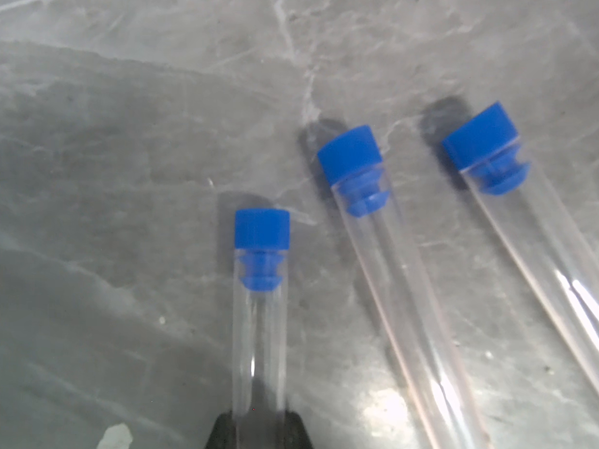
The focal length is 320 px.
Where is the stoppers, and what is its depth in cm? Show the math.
Location: (349, 152)
Endpoints: (340, 134), (373, 212)
Size in pixels = sqrt((373 - 340)^2 + (212 - 134)^2) = 85 px
Actual size ≈ 2.1 cm
Distance = focal length * actual size / size in pixels = 320 * 2.1 / 85 = 7.9 cm
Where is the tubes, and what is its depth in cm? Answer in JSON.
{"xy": [583, 306], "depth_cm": 9.0}
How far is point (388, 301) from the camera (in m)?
0.093
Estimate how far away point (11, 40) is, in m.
0.098
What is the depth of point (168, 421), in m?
0.097
